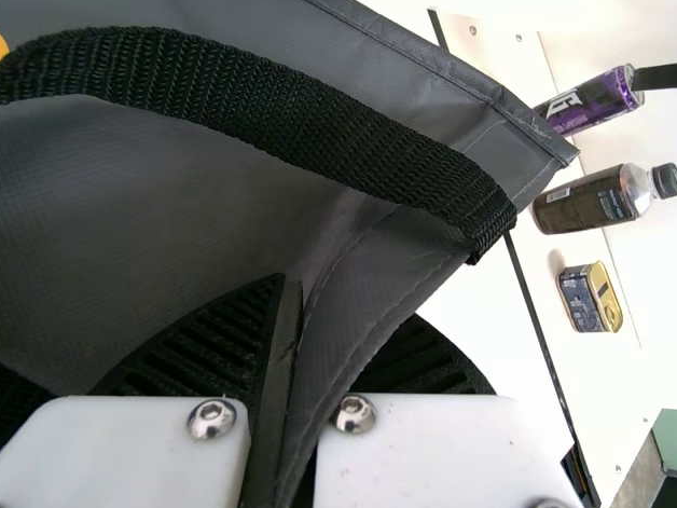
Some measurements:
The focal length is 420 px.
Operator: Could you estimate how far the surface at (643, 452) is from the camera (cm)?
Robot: 64.6 centimeters
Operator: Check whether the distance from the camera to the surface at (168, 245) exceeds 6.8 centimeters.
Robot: yes
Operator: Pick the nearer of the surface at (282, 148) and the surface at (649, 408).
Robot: the surface at (282, 148)
